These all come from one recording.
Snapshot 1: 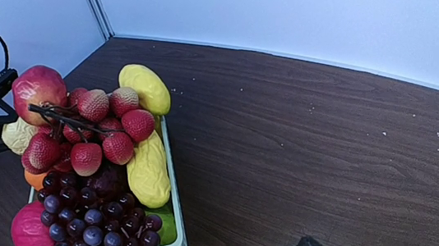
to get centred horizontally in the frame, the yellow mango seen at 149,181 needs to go right.
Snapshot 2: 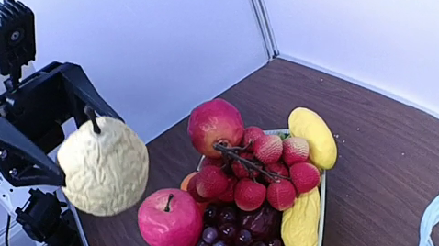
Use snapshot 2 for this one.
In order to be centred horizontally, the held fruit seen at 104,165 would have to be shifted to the right.
